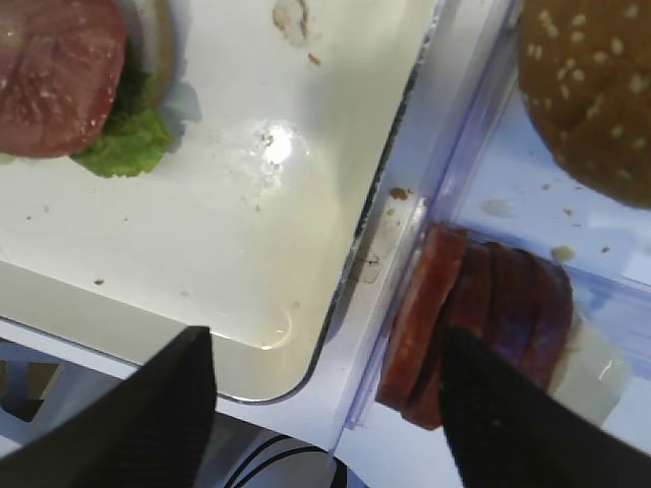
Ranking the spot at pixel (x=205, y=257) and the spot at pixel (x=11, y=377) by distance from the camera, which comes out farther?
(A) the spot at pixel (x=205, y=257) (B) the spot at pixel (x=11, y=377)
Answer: B
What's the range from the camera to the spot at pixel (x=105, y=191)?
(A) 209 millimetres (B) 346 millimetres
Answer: A
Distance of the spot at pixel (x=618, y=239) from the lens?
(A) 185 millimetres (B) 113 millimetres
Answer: A
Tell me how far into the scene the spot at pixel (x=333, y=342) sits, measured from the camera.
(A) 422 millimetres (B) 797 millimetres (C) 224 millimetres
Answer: C
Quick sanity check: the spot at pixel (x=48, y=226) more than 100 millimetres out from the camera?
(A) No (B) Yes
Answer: B
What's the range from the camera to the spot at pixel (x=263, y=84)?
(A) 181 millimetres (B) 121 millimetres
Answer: A
